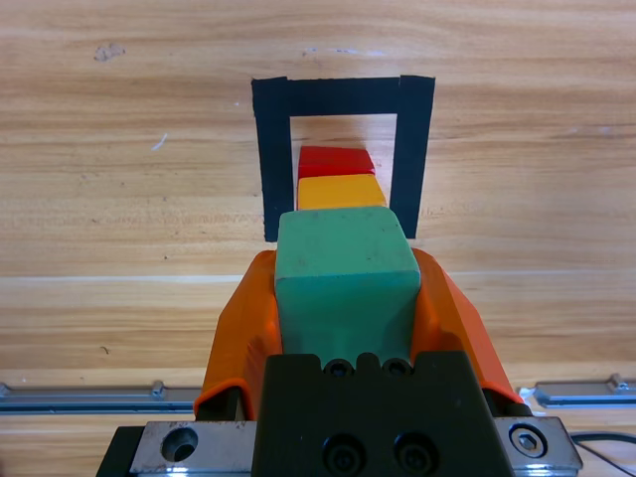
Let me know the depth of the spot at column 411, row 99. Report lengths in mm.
Somewhere near 223mm.
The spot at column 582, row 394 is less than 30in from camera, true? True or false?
true
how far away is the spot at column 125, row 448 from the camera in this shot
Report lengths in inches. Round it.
Close to 3in.
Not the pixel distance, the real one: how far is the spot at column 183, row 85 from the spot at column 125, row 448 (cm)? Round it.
approx 20cm
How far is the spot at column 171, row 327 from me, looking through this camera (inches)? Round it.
12in.
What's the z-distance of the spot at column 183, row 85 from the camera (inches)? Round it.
Approximately 9in.
